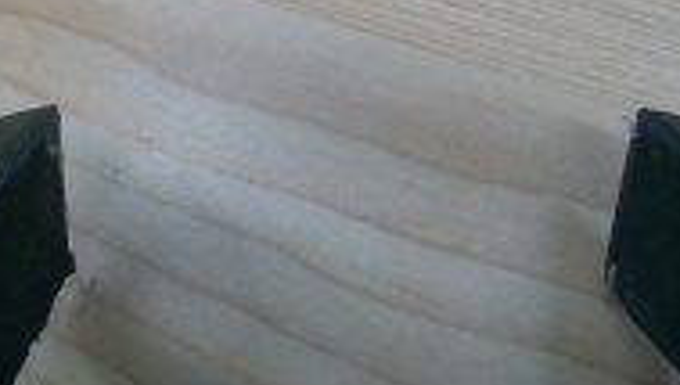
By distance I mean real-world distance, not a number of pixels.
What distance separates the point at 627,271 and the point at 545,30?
45 millimetres

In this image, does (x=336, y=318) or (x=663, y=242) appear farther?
(x=336, y=318)

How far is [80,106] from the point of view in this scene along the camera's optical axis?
120 mm

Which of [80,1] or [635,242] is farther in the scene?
[80,1]

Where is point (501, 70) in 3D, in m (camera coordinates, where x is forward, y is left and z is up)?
(0.124, -0.025, 0.019)

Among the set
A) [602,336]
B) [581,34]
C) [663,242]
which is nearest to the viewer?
[663,242]

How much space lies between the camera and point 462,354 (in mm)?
105

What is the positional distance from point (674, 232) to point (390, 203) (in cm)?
4.1

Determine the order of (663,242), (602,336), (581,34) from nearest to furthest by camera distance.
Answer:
(663,242)
(602,336)
(581,34)

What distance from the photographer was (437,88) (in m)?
0.12

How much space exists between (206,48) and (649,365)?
0.08 meters

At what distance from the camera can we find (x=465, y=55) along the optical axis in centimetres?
12.5

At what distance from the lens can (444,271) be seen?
0.11 m

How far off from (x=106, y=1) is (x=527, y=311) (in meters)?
0.08

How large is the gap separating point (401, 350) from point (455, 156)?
30mm

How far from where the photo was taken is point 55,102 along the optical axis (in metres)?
0.12

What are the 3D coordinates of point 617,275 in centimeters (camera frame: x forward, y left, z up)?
(10.6, -3.5, -1.0)

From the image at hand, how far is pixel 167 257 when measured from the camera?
10.9 cm

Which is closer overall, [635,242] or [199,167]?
[635,242]

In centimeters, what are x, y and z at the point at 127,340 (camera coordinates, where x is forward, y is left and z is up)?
(10.4, 2.9, -2.0)

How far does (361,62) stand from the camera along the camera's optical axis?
0.406ft

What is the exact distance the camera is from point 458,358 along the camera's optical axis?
0.10m

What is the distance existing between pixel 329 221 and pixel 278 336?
0.02 m
